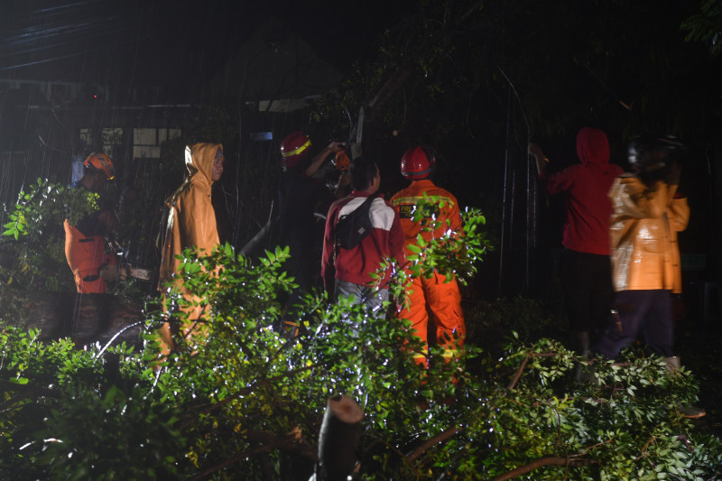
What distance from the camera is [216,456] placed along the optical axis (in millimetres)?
2404

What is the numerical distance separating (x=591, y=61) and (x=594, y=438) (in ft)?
15.0

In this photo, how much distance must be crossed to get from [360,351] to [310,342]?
13.6 inches

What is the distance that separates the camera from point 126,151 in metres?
14.1

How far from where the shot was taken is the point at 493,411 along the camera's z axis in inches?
97.4

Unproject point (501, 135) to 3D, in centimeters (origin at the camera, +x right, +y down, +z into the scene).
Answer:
(174, -130, 743)

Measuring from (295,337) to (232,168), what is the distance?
7019mm

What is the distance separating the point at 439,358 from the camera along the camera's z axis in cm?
253

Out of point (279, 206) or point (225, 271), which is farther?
point (279, 206)

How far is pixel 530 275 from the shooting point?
8430mm

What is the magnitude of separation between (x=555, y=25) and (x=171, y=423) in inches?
231

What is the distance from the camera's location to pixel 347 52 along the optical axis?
1220 cm

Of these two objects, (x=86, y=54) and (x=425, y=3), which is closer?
(x=425, y=3)

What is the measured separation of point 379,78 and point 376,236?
2720 millimetres

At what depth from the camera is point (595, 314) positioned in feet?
16.9

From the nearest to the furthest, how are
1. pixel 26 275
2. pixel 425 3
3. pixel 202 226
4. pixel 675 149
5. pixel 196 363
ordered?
pixel 196 363 < pixel 675 149 < pixel 202 226 < pixel 425 3 < pixel 26 275

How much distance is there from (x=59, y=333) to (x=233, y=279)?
562 centimetres

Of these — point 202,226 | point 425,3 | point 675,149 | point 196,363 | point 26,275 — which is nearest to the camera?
point 196,363

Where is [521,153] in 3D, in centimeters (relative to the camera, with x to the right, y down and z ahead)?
(208, -113, 780)

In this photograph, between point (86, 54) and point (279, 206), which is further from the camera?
point (86, 54)

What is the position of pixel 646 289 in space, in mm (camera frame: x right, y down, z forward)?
(1951, 333, 4102)

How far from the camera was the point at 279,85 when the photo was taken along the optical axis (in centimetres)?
1386

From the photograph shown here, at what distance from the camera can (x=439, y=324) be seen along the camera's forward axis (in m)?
5.22
